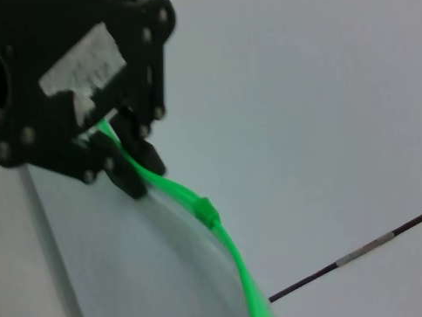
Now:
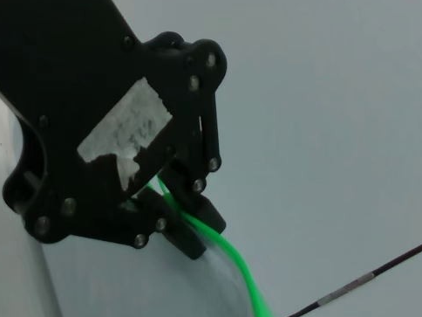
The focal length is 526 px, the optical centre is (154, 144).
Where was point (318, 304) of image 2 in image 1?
[336, 265]
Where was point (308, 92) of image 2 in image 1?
[328, 50]
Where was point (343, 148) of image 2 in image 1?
[364, 107]
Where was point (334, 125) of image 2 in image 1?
[355, 84]
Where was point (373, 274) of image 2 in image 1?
[393, 234]
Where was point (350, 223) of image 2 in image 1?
[371, 183]
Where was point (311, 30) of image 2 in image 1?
out of view
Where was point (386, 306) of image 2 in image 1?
[406, 266]
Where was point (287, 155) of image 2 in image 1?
[306, 116]
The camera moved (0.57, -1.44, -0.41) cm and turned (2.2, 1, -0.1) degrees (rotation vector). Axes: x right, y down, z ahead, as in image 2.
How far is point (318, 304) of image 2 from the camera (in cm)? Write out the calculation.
Match in image 1: (336, 265)
Lens distortion: small
With the camera's turn undone = (336, 265) rotated by (-2.2, -1, 0.1) degrees = (327, 286)
Parallax in y = 286 - 304 = -18 px
Pixels from centre = 286 - 144 = 142 px
Depth = (focal length * move down - pixels from centre * move ahead) / parallax = (526 * (-1.44) - 142 * (-0.41)) / (-18) = (-757.44 - (-58.22)) / (-18) = -699.22 / (-18) = 38.8 cm
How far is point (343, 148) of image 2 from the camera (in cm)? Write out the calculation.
Match in image 1: (364, 107)
Lens distortion: small
With the camera's turn undone = (364, 107) rotated by (-2.2, -1, 0.1) degrees = (353, 128)
Parallax in y = 128 - 148 = -20 px
Pixels from centre = 128 - 144 = -16 px
Depth = (focal length * move down - pixels from centre * move ahead) / parallax = (526 * (-1.44) - (-16) * (-0.41)) / (-20) = (-757.44 - 6.56) / (-20) = -764 / (-20) = 38.2 cm
